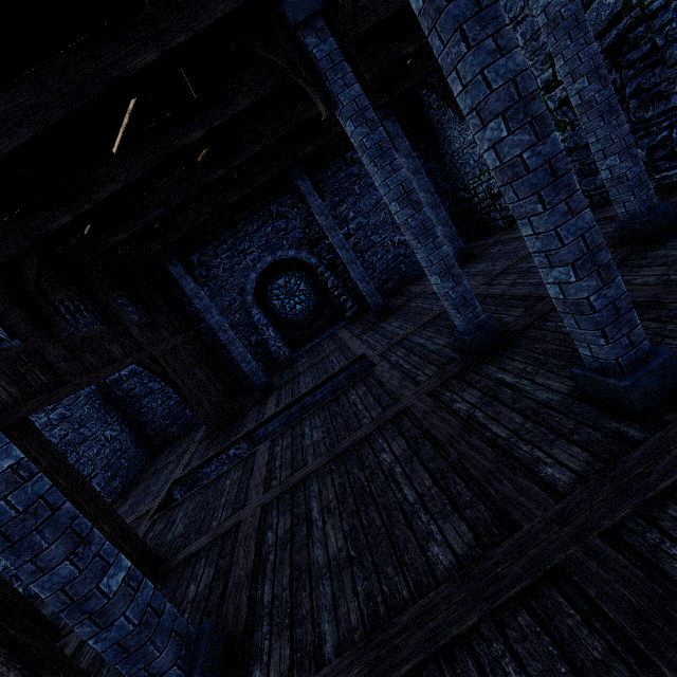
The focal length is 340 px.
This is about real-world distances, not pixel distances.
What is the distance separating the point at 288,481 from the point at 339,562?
6.80 feet

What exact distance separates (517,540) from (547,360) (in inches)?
97.2

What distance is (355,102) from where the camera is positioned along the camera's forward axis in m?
4.48

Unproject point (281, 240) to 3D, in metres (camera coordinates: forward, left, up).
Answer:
(13.16, 2.20, 3.80)

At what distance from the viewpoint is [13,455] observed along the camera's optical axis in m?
2.52

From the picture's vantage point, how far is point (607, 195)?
8.09m

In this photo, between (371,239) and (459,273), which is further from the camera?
(371,239)

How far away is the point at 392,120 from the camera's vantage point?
10398 millimetres

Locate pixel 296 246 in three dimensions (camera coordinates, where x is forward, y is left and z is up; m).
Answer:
(13.27, 1.64, 3.59)

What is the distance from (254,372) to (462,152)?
10.6 m

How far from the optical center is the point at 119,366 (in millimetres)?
7219

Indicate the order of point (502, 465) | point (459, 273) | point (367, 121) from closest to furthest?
1. point (502, 465)
2. point (367, 121)
3. point (459, 273)

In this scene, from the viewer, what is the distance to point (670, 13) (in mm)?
5523

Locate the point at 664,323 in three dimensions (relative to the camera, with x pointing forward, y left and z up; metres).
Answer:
(3.63, -3.50, 0.16)

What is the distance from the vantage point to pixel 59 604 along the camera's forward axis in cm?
247

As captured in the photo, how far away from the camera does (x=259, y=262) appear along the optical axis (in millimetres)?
13078

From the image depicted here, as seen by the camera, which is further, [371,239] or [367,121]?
[371,239]

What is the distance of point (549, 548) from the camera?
2.36 metres

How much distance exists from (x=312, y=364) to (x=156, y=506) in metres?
5.58

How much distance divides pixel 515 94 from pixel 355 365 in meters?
7.02

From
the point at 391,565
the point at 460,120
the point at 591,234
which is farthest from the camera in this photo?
the point at 460,120

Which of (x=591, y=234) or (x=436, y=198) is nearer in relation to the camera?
(x=591, y=234)

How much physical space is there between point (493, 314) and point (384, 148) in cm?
358
